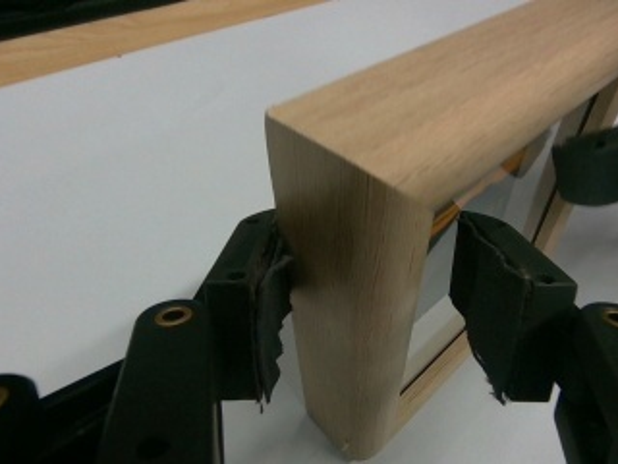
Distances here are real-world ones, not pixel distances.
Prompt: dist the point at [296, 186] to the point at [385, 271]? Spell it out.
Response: two centimetres

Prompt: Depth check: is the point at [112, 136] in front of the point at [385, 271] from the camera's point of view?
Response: nope

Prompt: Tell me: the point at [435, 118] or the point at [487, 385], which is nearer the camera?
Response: the point at [435, 118]

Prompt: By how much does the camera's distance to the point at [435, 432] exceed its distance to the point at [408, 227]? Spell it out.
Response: nine centimetres

